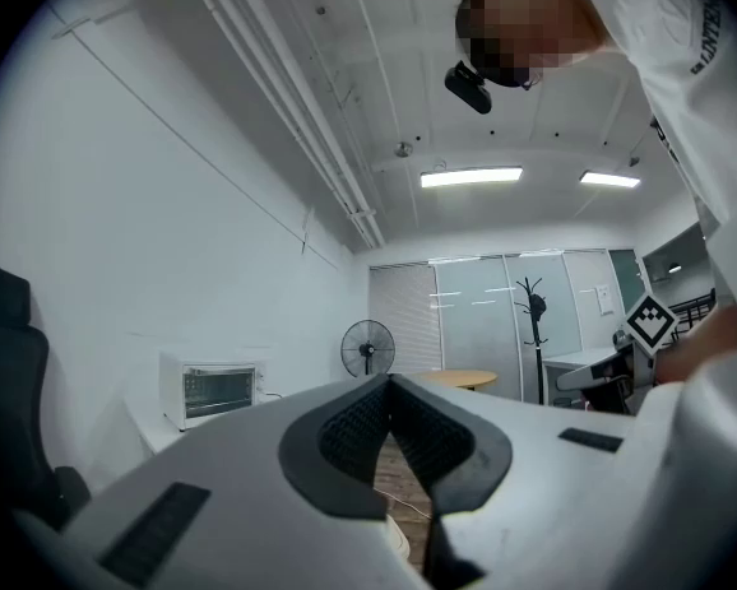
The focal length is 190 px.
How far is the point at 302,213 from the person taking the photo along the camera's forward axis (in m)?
2.007

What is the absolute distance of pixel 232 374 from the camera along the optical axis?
2.318 ft

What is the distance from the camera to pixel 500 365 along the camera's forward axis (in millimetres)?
2257

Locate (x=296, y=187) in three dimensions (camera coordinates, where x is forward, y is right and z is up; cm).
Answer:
(188.7, -81.0, 116.2)

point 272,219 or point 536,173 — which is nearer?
point 272,219

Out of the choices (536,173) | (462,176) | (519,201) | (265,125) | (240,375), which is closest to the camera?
(240,375)

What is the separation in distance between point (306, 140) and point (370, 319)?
7.946ft

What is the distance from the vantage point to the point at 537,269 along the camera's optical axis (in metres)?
2.348

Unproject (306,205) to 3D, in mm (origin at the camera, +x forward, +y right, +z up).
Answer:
(2068, -732, 1026)

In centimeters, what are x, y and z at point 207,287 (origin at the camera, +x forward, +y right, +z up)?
(100.4, -98.4, 3.3)

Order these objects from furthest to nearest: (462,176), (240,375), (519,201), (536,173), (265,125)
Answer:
1. (519,201)
2. (536,173)
3. (462,176)
4. (265,125)
5. (240,375)

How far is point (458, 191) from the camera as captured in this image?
2886 mm

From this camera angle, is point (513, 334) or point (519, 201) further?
point (519, 201)

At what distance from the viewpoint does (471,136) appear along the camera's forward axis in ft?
6.521

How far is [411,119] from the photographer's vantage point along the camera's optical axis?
1.891 m

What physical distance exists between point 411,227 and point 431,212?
471mm

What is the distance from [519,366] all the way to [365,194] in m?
3.537

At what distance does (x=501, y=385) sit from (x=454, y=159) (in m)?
3.239

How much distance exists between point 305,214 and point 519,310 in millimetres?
3137

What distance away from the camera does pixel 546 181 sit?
7.334ft

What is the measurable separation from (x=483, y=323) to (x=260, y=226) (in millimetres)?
2889

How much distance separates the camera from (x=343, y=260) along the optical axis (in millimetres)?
2946

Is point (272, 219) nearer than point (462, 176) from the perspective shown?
Yes
